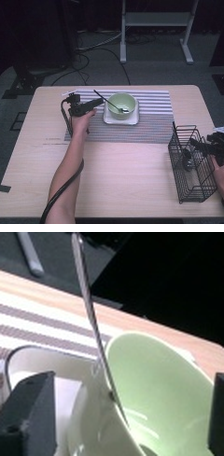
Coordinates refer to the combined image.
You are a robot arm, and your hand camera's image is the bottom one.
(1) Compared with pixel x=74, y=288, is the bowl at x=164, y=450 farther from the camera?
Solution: Nope
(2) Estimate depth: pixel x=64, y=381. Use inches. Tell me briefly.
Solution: The camera is 9.7 inches from pixel x=64, y=381.
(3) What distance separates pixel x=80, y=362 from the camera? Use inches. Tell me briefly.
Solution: I'd say 9.7 inches.
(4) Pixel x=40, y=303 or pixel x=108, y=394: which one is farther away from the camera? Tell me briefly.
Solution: My answer is pixel x=40, y=303.
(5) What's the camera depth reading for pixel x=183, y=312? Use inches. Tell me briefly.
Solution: 65.5 inches from the camera.
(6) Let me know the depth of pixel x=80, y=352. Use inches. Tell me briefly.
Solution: Close to 11.5 inches.
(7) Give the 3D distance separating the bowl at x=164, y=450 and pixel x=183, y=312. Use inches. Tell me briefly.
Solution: Around 57.6 inches, point to point.
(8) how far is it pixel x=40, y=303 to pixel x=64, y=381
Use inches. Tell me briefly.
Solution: Close to 3.4 inches.
